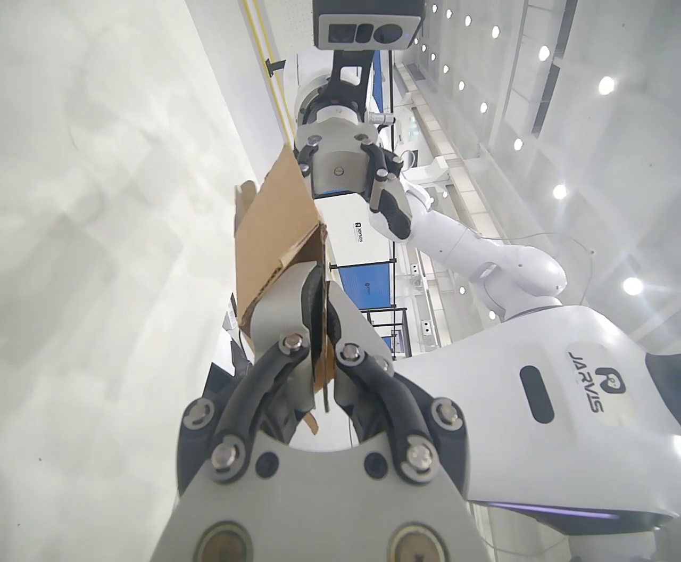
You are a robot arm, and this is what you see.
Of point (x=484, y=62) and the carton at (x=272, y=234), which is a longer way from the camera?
point (x=484, y=62)
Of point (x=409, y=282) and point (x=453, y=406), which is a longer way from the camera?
point (x=409, y=282)
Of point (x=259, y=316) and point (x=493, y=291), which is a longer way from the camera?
point (x=493, y=291)
